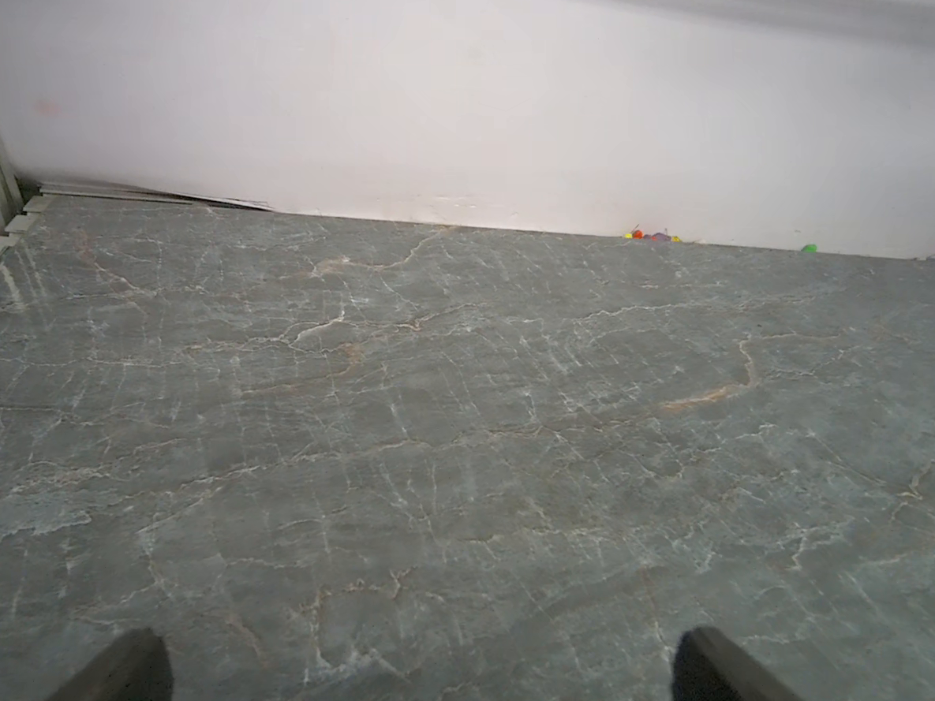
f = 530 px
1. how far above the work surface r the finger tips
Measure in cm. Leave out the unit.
10.6
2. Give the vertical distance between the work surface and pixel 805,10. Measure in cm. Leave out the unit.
16.8
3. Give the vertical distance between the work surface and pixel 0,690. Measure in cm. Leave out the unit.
0.0
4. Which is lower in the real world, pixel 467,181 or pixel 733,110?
pixel 467,181
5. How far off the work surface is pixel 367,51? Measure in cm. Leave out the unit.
10.7
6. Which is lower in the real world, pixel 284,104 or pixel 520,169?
pixel 520,169
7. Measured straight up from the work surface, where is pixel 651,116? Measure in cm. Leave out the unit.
8.6
